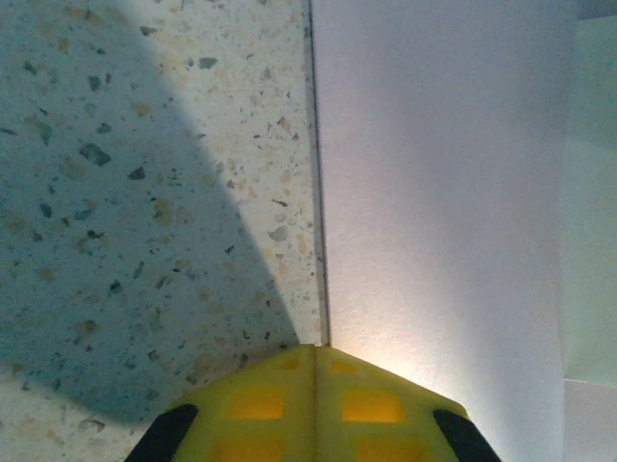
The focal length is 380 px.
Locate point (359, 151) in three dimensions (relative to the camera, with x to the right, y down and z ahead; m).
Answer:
(0.013, -0.020, 0.094)

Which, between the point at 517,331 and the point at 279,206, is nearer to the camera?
the point at 279,206

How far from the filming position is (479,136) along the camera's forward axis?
0.111 meters

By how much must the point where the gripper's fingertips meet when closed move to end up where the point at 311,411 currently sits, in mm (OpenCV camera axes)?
(-1, -3, -29)

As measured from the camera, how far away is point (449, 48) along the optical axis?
0.104 m

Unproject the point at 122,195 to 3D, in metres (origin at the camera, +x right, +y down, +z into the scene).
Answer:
(-0.035, -0.007, 0.070)

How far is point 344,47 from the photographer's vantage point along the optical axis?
0.089 metres

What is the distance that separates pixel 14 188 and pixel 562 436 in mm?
199

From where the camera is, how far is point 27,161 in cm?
6.3

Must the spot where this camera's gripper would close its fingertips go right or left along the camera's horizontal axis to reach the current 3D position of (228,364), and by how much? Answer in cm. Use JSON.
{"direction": "left", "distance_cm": 1.9}

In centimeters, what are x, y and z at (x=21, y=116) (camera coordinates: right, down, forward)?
(-4.8, -1.9, 6.2)

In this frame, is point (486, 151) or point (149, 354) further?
point (486, 151)

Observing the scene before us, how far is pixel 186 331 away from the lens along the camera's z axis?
7.9cm

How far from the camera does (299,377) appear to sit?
0.245 ft

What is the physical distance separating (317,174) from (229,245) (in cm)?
2.7

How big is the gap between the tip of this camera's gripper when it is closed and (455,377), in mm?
53

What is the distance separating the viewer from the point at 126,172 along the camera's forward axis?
7.0 centimetres

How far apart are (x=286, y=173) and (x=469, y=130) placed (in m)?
0.060

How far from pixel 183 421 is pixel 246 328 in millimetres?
27

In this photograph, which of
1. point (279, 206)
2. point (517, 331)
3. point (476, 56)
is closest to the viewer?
point (279, 206)

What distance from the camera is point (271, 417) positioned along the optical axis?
0.073 metres

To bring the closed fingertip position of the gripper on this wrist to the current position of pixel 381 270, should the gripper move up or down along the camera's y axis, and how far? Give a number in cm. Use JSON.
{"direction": "up", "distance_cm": 2.3}

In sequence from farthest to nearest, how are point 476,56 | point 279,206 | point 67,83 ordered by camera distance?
point 476,56, point 279,206, point 67,83

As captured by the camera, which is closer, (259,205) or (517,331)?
(259,205)

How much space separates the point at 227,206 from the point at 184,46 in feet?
0.106

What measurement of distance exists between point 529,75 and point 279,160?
0.092 metres

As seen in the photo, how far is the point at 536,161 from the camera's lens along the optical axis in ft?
0.409
